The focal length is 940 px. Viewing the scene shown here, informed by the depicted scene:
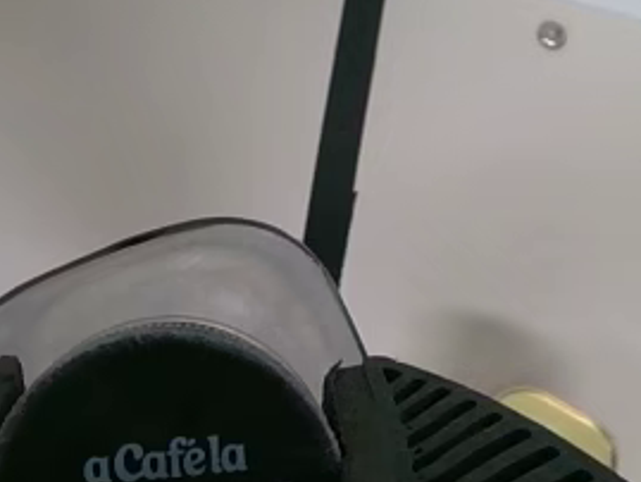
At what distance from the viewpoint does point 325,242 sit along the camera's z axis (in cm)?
40.3

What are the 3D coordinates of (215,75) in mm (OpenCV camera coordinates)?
(-46, -71, 411)

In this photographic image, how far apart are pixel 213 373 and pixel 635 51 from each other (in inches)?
15.97

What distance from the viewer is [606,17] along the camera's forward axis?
457mm

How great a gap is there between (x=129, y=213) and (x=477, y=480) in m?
0.314

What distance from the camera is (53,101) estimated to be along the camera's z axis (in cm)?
39.4

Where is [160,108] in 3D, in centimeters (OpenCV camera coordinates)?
(-6.9, -5.6, 40.3)

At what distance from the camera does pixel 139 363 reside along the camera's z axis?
9.5 centimetres

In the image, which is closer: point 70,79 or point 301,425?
point 301,425

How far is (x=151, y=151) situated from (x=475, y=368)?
0.543 feet

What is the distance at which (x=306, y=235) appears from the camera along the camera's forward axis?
1.318ft

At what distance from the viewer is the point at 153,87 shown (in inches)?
15.92

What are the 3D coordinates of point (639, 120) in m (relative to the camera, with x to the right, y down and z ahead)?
(0.146, -0.054, 0.448)

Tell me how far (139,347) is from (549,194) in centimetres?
35.7

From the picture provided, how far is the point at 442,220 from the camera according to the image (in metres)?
0.416

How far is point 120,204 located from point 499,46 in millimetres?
187

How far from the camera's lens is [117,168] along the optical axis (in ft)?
1.288

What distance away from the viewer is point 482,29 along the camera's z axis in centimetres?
44.3

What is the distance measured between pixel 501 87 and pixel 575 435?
166mm
